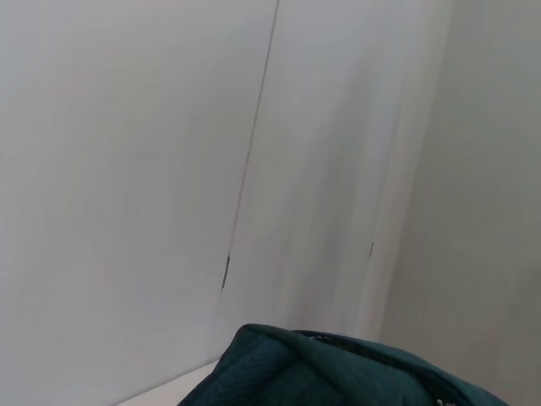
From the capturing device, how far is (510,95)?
61.96 inches

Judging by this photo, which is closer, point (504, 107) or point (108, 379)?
point (108, 379)

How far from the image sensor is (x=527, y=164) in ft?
5.07

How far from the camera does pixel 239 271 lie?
2.347 ft

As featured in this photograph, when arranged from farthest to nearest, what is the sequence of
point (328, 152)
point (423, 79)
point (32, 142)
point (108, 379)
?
point (423, 79)
point (328, 152)
point (108, 379)
point (32, 142)

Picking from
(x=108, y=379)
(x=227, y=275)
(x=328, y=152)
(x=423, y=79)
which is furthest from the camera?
(x=423, y=79)

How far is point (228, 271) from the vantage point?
2.258 ft

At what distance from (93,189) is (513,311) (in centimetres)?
144.9

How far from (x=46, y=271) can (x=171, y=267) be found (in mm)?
168

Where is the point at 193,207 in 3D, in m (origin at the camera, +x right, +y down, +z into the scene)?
(-0.081, 0.002, 0.581)

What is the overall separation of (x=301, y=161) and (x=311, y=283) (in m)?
0.28

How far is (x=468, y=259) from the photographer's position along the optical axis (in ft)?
5.28

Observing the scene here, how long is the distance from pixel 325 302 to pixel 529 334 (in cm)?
79.1

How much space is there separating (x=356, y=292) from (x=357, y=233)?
0.631ft

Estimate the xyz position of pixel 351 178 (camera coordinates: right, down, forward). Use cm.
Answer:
(17.8, -5.7, 106.6)

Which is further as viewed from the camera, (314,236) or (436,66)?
(436,66)

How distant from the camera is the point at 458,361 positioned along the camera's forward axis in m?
1.61

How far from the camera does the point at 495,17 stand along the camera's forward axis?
63.08 inches

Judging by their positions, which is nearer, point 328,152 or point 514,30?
point 328,152

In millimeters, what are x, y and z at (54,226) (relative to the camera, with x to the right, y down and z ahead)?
(-168, 17, 414)

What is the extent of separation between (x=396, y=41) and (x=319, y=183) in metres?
0.44

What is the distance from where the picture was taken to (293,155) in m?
0.79

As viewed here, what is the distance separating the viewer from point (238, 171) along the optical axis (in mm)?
654
